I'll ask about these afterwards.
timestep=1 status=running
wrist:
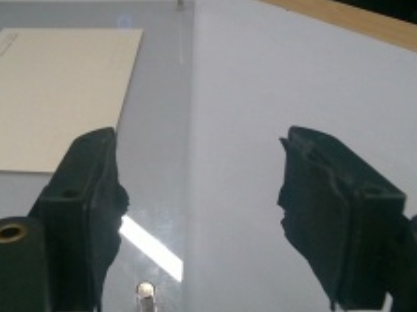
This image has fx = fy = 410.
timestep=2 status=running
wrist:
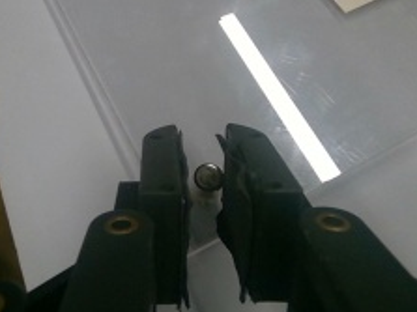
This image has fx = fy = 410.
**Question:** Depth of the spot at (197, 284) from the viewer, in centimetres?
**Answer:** Approximately 10.9 cm.

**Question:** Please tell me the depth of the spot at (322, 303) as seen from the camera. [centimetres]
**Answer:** Roughly 6.1 cm.

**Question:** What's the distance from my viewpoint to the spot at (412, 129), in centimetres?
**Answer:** 12.2 cm from the camera.

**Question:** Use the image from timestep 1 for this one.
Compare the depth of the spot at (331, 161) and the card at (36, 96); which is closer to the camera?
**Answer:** Pretty sure it's the spot at (331, 161).

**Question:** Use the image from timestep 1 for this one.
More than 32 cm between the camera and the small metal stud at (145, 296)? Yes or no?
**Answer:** no

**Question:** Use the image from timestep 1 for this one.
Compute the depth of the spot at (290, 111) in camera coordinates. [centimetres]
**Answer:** Approximately 28.2 cm.

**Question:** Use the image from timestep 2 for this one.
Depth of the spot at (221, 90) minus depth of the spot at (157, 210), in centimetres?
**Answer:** It's 5.7 cm deeper.

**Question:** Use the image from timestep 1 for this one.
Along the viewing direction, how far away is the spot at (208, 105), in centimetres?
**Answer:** About 28.3 cm.

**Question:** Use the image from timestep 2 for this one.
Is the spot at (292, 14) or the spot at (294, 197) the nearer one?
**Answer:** The spot at (294, 197), it seems.

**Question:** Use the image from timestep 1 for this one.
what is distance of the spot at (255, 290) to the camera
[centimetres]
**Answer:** 18.5 cm or so.

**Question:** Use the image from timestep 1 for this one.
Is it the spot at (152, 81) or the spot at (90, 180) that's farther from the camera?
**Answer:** The spot at (152, 81) is further.

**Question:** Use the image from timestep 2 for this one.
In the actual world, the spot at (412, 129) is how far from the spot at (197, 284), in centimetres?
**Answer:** Straight line: 7.5 cm.

